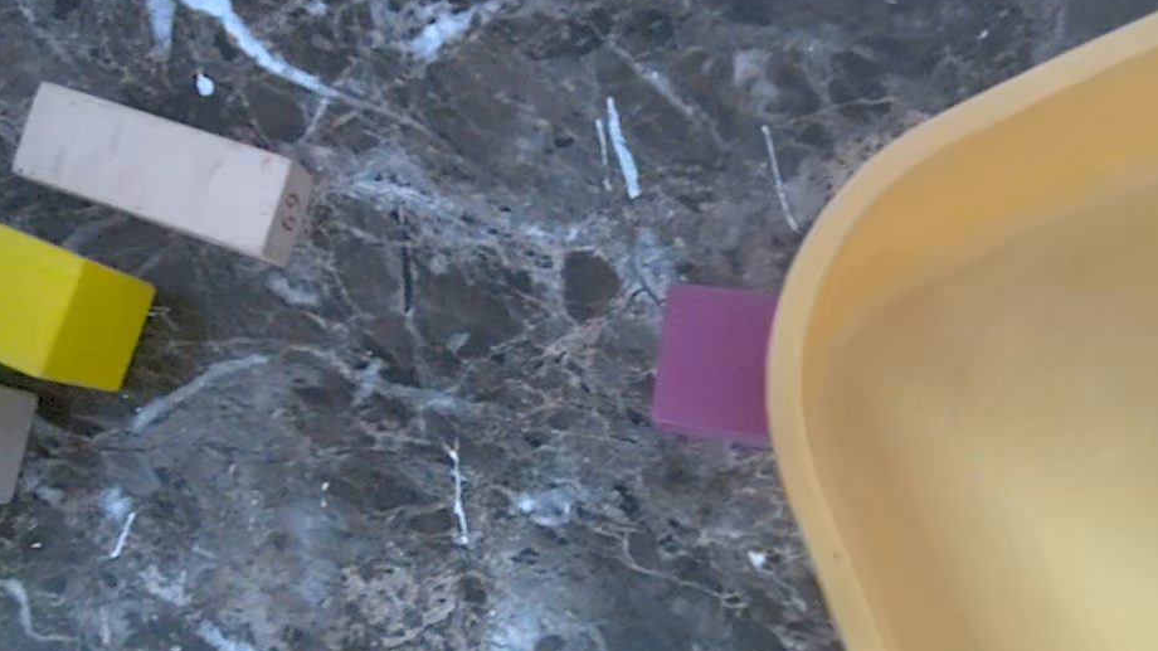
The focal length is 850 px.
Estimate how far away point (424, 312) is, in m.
0.227
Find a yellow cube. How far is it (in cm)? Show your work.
Pixel: (43, 314)
Edge pixels: (25, 372), (72, 253)
Size in pixels = sqrt((72 - 25)^2 + (372 - 253)^2) = 128 px
Physical size ≈ 2.9 cm
Depth = focal length * physical size / size in pixels = 850 * 2.9 / 128 = 19.3 cm
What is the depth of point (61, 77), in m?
0.243
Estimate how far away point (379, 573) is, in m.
0.223
